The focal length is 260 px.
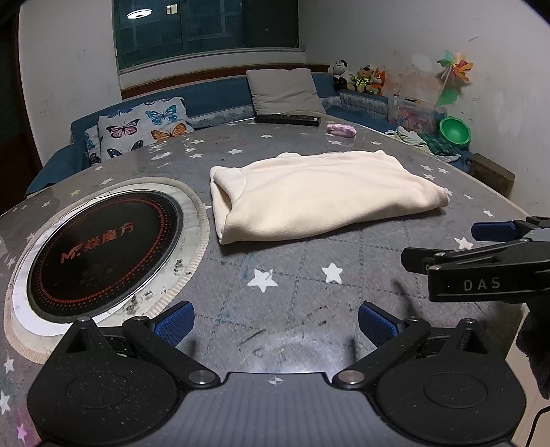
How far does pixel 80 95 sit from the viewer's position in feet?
3.938

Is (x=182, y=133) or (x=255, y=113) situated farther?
(x=255, y=113)

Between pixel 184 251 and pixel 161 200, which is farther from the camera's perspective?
pixel 161 200

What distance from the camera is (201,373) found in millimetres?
62

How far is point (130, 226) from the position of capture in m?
0.283

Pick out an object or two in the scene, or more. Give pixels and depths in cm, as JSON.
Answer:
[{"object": "round black induction hob", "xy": [103, 254], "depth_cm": 24.3}, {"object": "black remote", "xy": [287, 119], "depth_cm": 57.1}, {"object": "grey star-patterned table", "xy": [292, 275], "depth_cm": 21.3}, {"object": "cream garment", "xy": [309, 193], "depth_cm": 26.6}]

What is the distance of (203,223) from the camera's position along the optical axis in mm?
274

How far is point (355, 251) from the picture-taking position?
233 millimetres

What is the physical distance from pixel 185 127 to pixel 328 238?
4.749 feet

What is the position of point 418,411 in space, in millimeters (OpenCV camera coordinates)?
(32, 38, 42)

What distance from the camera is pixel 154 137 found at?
4.170ft

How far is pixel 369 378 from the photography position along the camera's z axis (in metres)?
0.059

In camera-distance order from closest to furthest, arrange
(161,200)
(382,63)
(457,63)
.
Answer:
(161,200) < (457,63) < (382,63)

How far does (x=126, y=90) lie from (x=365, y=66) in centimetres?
207.6

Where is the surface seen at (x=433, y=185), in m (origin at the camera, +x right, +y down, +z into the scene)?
(0.189, -0.067, 0.264)

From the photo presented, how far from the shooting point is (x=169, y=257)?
9.25 inches

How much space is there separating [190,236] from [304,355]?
0.554 ft

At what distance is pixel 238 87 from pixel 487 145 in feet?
6.234
